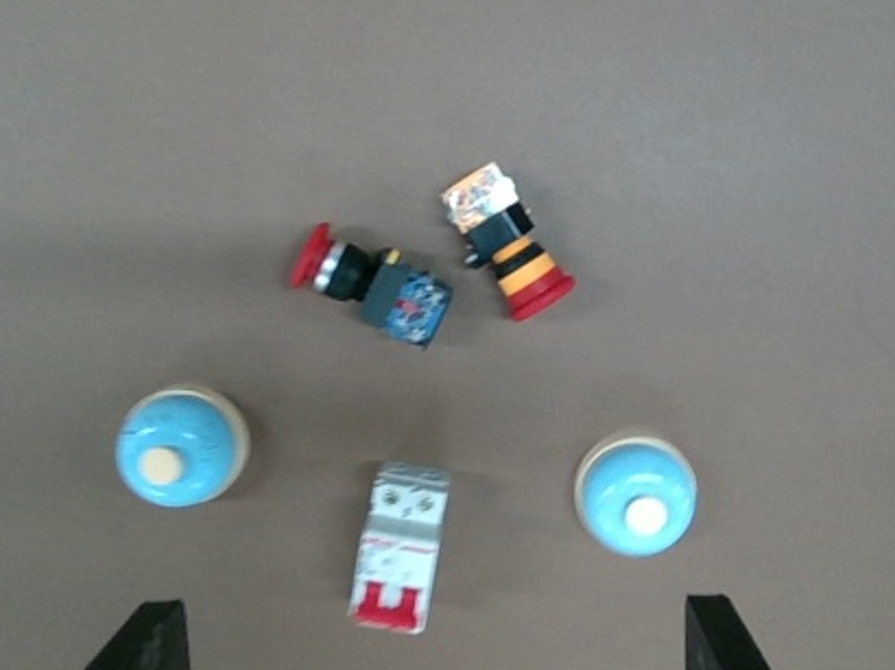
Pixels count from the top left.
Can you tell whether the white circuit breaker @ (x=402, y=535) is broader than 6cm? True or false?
false
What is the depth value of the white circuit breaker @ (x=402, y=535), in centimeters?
40.7cm or so.
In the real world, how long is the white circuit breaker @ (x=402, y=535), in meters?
close to 0.082m
